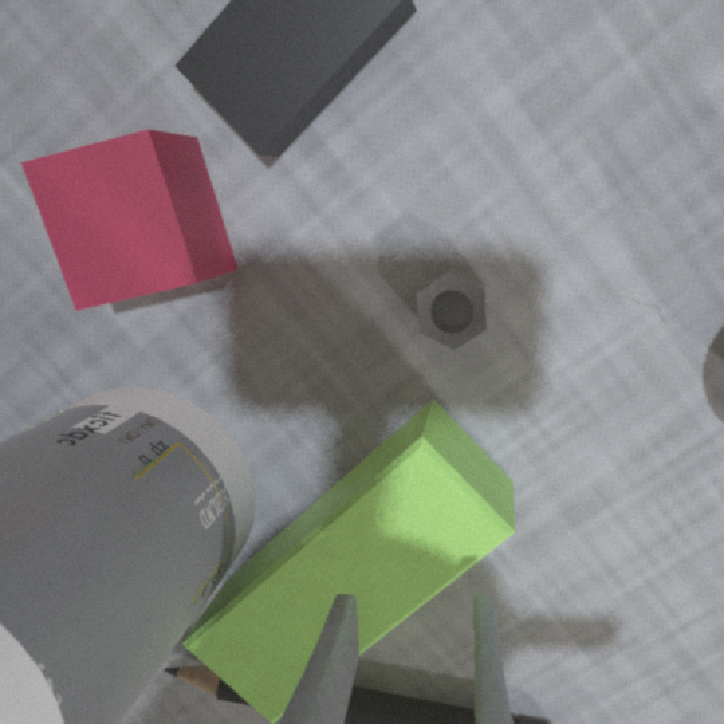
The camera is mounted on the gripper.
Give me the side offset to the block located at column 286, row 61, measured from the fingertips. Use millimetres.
left by 29 mm
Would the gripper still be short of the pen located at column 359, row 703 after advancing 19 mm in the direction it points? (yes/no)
yes
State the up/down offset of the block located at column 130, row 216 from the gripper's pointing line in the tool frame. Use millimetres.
up by 75 mm
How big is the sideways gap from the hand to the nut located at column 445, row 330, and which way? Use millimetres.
right by 4 mm
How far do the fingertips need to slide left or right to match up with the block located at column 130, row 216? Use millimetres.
left by 61 mm
